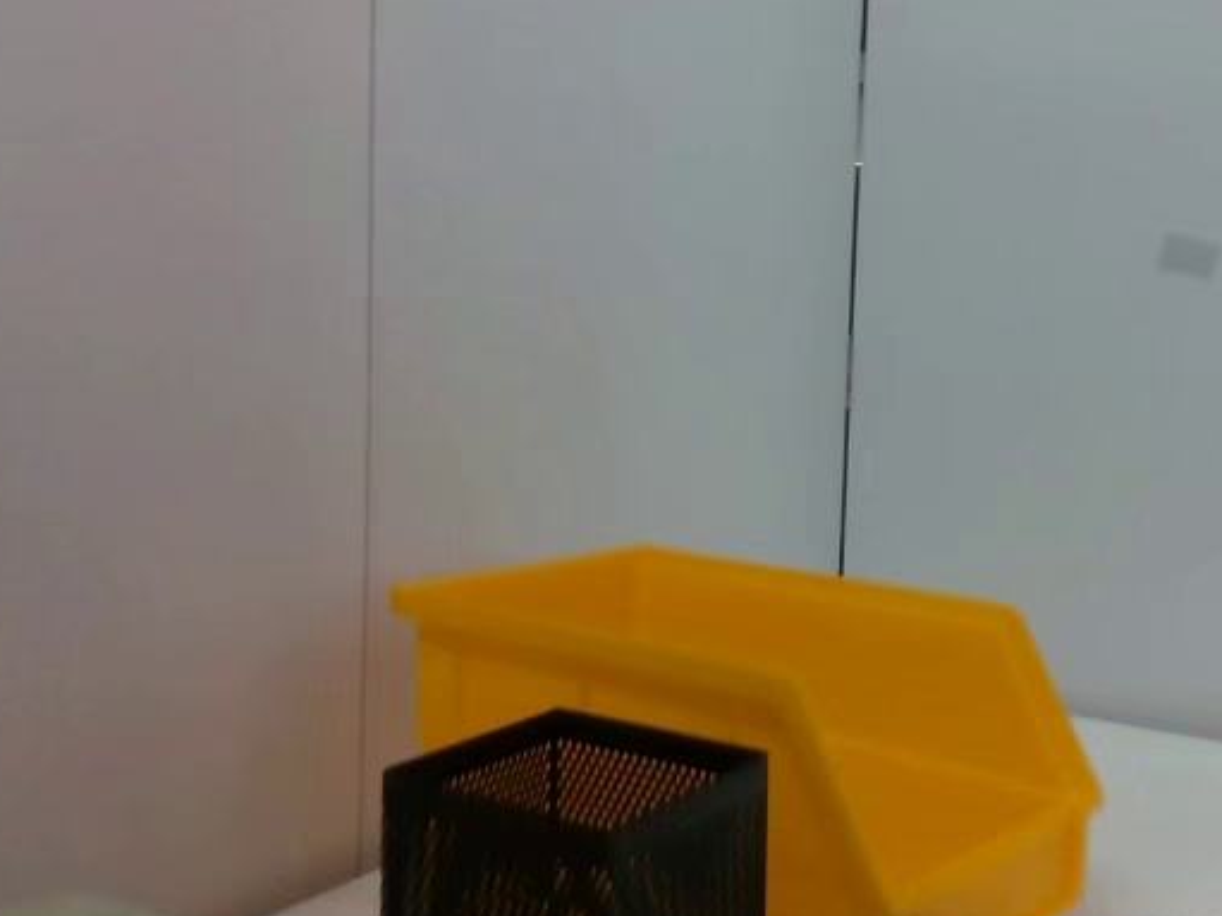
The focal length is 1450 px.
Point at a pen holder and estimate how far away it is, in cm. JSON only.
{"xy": [575, 840], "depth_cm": 32.4}
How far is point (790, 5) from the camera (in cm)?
82.2
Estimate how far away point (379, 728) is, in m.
0.595
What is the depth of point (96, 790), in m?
0.485
